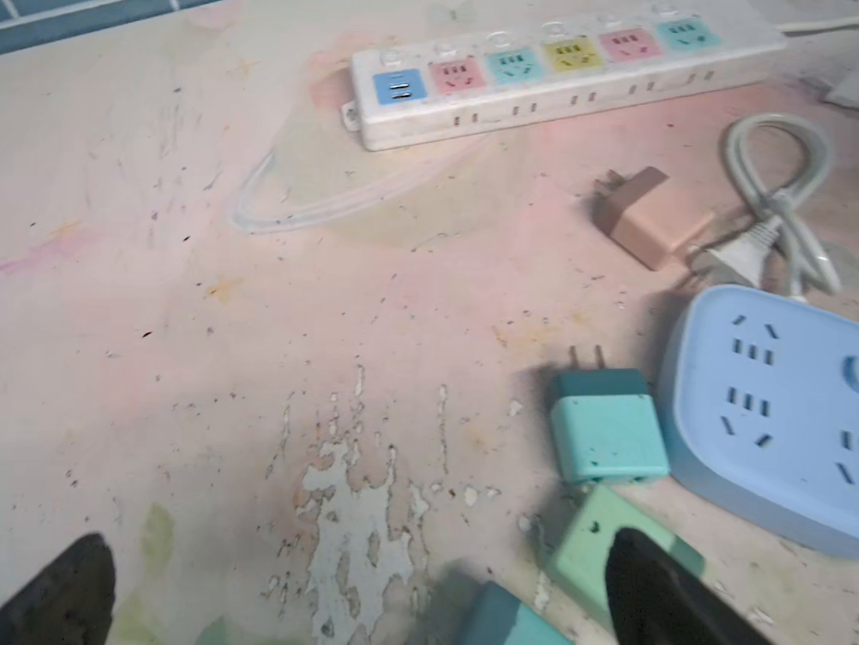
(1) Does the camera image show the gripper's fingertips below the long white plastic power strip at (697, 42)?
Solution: yes
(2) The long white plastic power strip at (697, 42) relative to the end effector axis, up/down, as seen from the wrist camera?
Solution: up 2.0 inches
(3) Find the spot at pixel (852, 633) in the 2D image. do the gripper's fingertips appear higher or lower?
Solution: higher
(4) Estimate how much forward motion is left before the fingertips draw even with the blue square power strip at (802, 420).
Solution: 3.9 inches
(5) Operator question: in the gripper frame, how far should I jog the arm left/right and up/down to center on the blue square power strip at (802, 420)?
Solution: right 7.4 inches, down 2.7 inches
